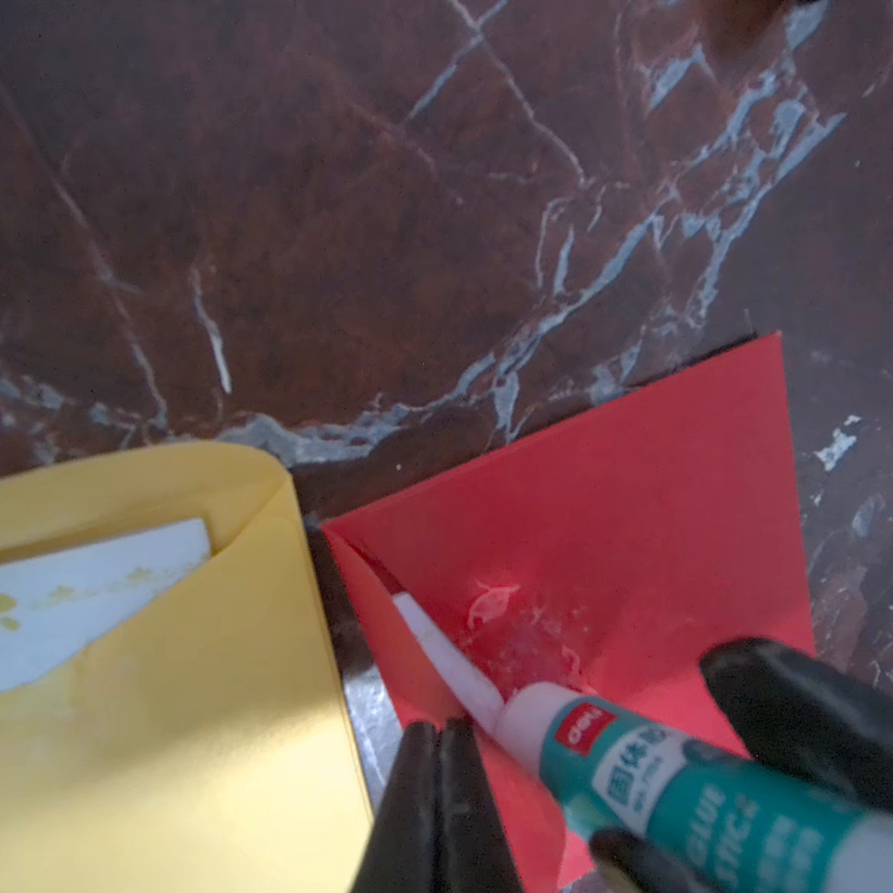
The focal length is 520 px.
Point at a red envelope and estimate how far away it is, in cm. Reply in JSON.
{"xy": [606, 548], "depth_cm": 11.9}
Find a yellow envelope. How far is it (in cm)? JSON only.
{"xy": [153, 784], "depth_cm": 10.1}
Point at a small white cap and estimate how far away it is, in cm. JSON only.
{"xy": [525, 720], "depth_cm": 9.4}
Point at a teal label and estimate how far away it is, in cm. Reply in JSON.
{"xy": [755, 826], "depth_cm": 6.2}
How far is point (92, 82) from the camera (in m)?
0.081
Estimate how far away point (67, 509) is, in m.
0.087
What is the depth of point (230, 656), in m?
0.099
